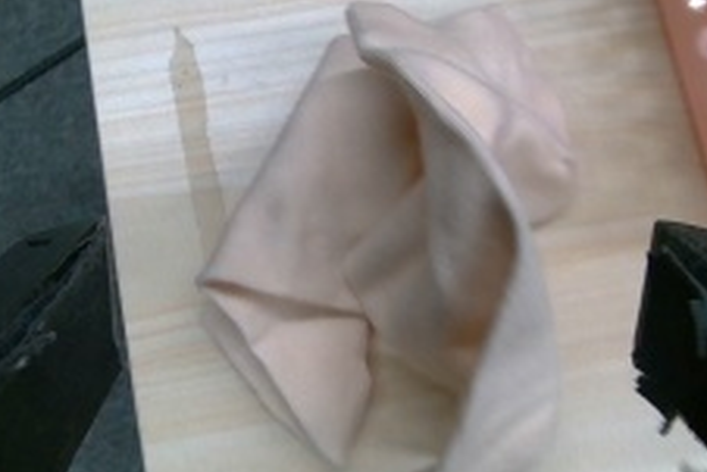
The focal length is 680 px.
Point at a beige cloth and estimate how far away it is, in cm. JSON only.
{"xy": [405, 257], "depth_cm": 18.3}
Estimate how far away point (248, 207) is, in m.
0.190
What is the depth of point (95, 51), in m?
0.223
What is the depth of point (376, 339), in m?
0.207
